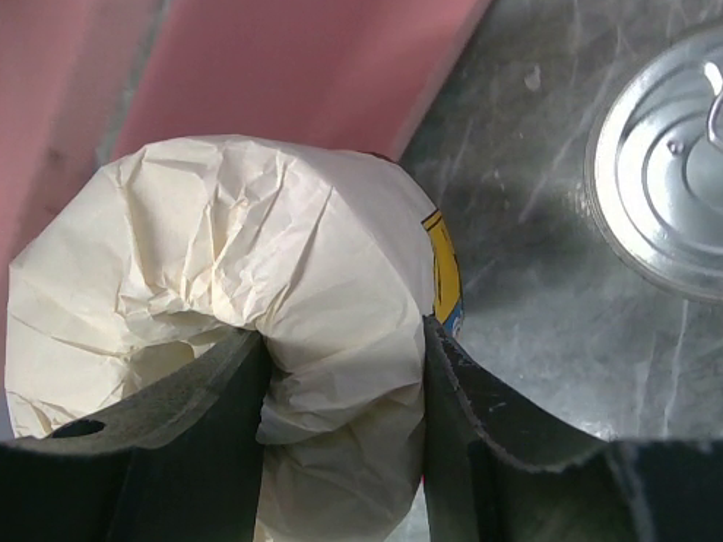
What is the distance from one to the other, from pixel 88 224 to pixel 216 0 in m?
0.250

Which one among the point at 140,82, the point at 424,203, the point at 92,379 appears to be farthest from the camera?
the point at 140,82

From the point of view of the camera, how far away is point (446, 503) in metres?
0.081

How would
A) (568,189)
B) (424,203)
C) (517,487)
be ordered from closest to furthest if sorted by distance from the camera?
(517,487)
(424,203)
(568,189)

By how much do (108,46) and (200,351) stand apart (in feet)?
0.257

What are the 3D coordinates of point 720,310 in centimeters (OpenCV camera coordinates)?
(15.2, 1.7, 23.8)

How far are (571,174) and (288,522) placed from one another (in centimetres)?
20.6

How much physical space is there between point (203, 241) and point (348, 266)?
0.031 metres

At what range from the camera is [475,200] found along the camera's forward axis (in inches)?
11.37

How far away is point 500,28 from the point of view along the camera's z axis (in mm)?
277

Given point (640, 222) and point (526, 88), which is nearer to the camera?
point (640, 222)

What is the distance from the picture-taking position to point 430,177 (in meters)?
0.300

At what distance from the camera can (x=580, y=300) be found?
26.7 centimetres

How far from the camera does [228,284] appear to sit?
4.64 inches

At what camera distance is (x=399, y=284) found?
0.390 feet

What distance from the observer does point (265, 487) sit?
124 mm

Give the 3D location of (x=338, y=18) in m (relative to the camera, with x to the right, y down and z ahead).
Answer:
(-0.012, -0.130, 0.292)

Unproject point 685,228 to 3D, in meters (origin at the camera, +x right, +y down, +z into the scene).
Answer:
(0.086, -0.011, 0.149)

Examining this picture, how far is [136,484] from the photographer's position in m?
0.056

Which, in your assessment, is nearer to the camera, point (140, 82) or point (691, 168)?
point (691, 168)

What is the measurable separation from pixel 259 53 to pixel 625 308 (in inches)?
9.19

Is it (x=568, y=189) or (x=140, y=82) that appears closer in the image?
(x=568, y=189)

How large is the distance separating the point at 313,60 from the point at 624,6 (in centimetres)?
15.2
